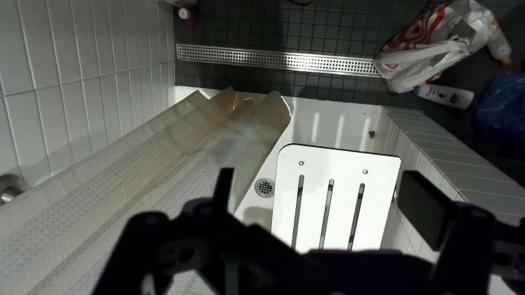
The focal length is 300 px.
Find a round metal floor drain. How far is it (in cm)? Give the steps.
Position in the image: (265, 187)
Edges: (263, 197), (265, 177)
Span in pixels = sqrt((265 - 263)**2 + (197 - 177)**2) = 20 px
Physical span ~ 11.0 cm
Distance from the camera = focal length * physical span / span in pixels = 300 * 11.0 / 20 = 165.0 cm
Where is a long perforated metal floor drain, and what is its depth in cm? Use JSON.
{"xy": [278, 60], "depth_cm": 126.1}
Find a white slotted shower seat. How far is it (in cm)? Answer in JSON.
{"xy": [342, 205], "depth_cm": 93.4}
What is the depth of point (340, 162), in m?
0.880
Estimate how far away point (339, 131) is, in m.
1.329
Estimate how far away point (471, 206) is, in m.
0.121
